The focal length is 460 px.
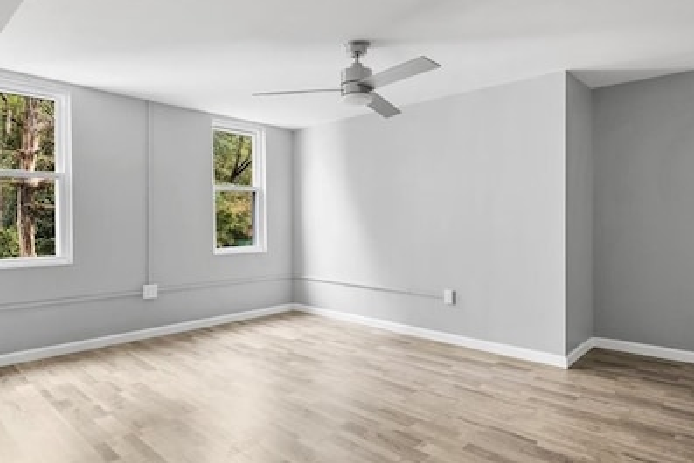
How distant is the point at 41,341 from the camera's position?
12.5 ft

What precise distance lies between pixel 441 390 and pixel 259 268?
10.1 ft

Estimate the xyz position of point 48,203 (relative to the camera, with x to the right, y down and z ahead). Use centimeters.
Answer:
(-279, -26, 394)

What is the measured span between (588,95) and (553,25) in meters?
1.83

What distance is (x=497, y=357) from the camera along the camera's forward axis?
4.38m

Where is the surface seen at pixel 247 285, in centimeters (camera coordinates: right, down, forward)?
(-130, 68, 569)

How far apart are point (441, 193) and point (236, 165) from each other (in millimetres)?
2575

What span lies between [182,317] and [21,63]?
114 inches

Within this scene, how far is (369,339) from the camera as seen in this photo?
4869 millimetres

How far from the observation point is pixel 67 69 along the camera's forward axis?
11.4ft

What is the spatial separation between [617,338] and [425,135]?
2670 mm

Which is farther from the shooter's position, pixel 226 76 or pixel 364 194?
pixel 364 194

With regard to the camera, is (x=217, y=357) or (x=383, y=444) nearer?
(x=383, y=444)

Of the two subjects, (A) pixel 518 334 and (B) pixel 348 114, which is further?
(B) pixel 348 114

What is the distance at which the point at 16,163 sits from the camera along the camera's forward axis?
3.75 meters

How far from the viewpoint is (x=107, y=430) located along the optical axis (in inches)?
101

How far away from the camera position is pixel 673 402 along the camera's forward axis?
11.1 feet

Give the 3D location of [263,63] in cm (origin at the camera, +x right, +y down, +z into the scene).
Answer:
(-69, -134, 357)

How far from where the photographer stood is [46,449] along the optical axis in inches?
90.9

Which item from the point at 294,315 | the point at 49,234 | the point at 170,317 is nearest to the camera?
the point at 49,234

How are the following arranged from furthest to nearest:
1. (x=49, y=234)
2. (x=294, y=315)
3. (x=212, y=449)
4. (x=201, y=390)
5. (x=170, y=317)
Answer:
(x=294, y=315) > (x=170, y=317) > (x=49, y=234) > (x=201, y=390) > (x=212, y=449)

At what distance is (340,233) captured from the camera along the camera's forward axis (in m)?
5.79

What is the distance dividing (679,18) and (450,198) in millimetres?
2241
